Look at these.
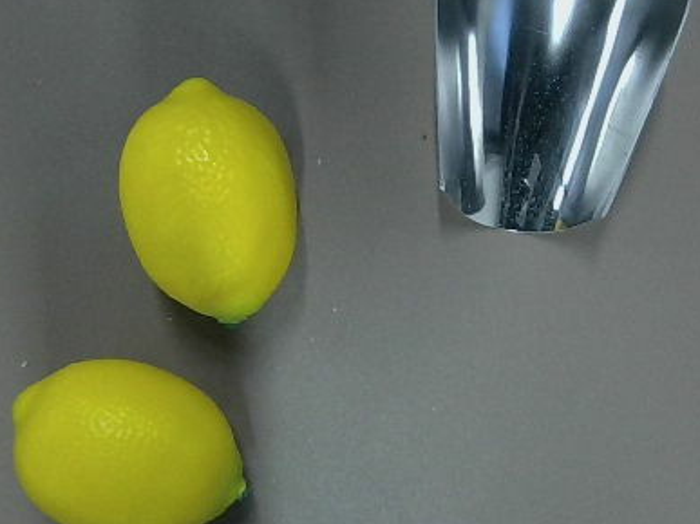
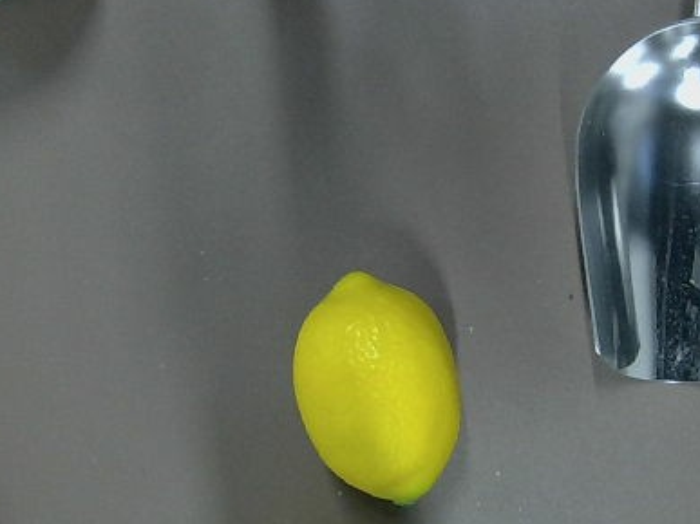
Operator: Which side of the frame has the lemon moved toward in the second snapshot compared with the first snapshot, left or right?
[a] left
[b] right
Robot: [b] right
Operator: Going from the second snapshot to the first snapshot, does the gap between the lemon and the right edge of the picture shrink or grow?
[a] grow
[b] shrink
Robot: [a] grow
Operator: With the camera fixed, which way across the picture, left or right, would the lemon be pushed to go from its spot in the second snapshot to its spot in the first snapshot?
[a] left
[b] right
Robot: [a] left
